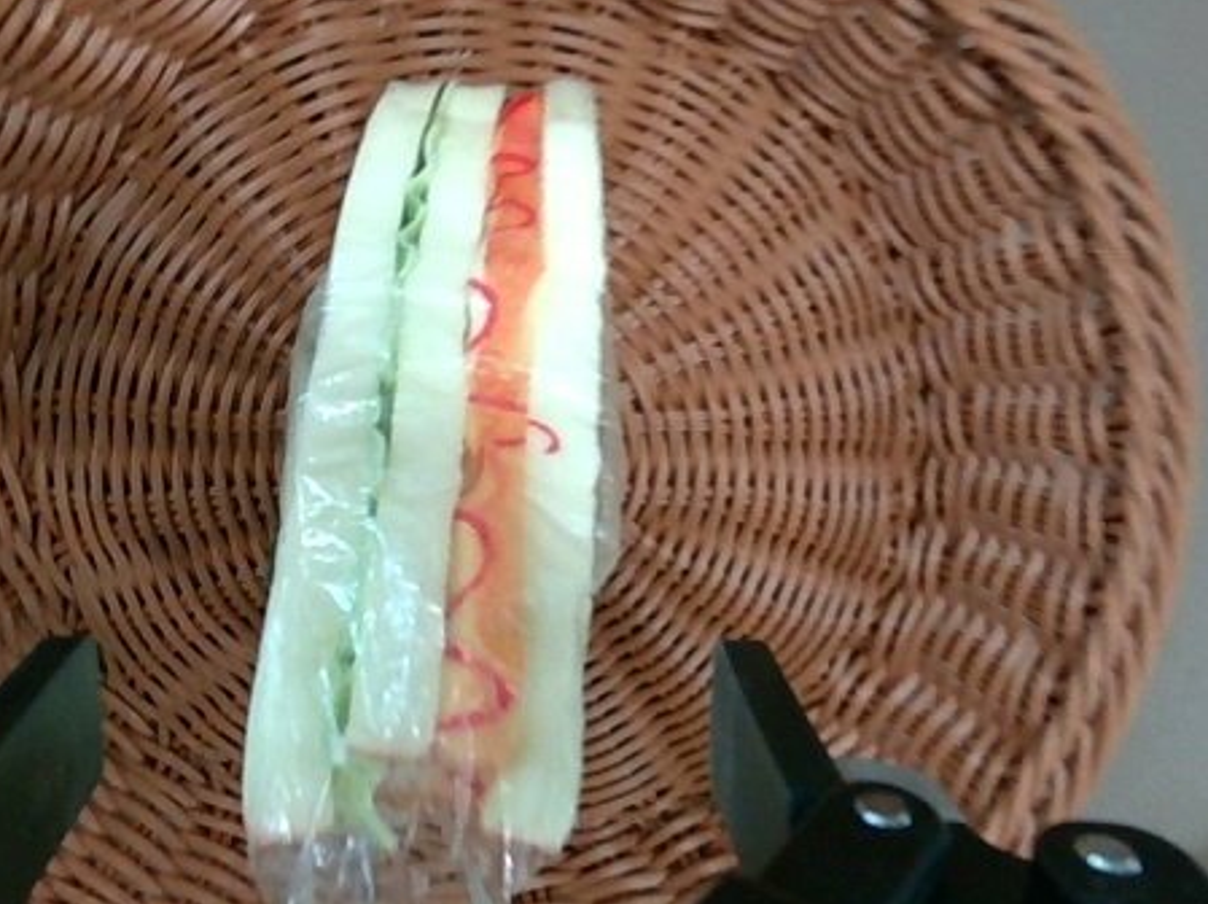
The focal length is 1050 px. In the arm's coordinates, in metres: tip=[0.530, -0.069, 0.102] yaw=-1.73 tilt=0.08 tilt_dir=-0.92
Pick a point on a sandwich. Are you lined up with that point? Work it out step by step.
Sandwich: pixel (447, 469)
Spot straight below the gripper: (414, 654)
Offset right in the image ≈ 0.006 m
Offset up in the image ≈ 0.027 m
Image right, in the arm's axes = (cos(yaw), sin(yaw)) = (cos(-1.73), sin(-1.73)) = (-0.159, -0.987)
Image up, in the arm's axes = (-sin(yaw), cos(yaw)) = (0.987, -0.159)
Move = offset right · image right + offset up · image up = 0.006 · (-0.159, -0.987) + 0.027 · (0.987, -0.159) = (0.026, -0.010) m
New position = tip + move = (0.530, -0.069) + (0.026, -0.010) = (0.556, -0.079) m
Distance to move = √(0.026² + (-0.010)²) = 0.028 m
Lined up (within 0.02 m)? 0.028 ≥ 0.02, so no
